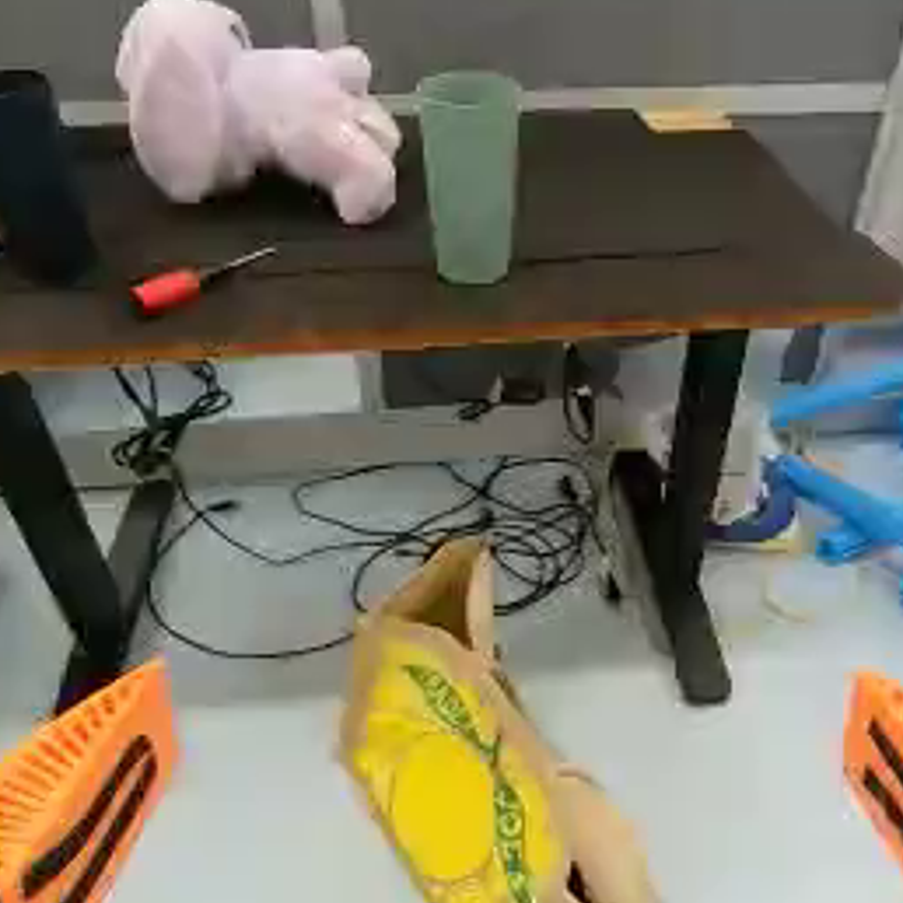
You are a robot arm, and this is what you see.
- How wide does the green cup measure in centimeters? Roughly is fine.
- 8 cm.
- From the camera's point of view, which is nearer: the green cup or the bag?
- The green cup.
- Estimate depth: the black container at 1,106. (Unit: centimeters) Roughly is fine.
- 68 cm.
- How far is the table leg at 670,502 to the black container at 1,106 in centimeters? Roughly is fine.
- 92 cm.
